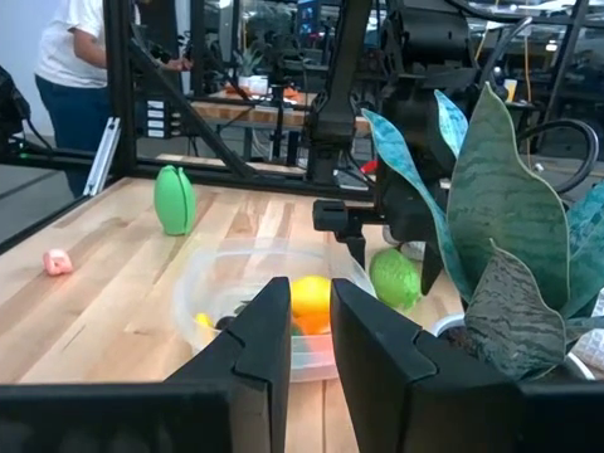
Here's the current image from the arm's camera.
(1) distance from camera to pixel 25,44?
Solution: 317.4 centimeters
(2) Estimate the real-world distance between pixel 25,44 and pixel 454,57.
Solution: 392.8 centimeters
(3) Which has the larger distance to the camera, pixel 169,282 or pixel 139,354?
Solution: pixel 169,282
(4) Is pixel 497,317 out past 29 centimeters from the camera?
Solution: no
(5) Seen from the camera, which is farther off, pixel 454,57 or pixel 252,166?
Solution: pixel 252,166
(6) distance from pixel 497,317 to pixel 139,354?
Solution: 26.7 centimeters
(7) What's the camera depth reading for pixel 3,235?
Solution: 48.7 centimeters
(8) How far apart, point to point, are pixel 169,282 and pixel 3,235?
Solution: 24.2 centimeters
